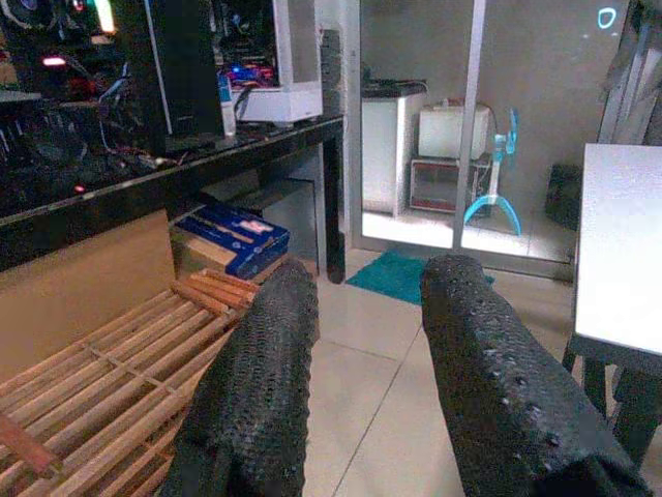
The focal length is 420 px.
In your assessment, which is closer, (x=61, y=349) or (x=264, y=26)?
(x=61, y=349)

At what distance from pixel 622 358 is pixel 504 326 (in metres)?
0.309

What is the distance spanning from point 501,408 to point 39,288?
2.561 ft

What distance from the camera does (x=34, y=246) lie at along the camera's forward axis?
643 millimetres

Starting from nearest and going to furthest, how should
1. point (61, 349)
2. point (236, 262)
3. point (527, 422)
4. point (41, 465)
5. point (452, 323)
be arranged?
point (527, 422) → point (452, 323) → point (41, 465) → point (61, 349) → point (236, 262)

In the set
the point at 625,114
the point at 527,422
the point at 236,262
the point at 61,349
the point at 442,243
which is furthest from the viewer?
the point at 442,243

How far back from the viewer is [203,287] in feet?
2.687

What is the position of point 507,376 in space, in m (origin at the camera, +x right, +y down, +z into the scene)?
(0.026, 0.019, 0.062)

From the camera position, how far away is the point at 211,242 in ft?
3.289

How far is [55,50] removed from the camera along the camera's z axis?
89.9cm

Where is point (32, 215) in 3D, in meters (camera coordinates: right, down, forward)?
(-0.455, -0.052, 0.630)

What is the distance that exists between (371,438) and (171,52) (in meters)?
0.974

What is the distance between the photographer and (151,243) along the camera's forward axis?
0.860m

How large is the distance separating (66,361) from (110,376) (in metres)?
0.092

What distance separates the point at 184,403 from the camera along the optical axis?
0.583m

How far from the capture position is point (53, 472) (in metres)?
0.468

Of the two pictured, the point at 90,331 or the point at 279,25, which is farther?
the point at 279,25

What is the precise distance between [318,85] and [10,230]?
906mm

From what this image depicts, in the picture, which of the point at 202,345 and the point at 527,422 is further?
the point at 202,345

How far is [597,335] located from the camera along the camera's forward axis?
308mm

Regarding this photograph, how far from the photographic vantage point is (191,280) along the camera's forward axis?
2.757 ft

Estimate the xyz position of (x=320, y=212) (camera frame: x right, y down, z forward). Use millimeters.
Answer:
(-55, -142, 1606)

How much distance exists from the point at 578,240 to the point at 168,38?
2.606 feet
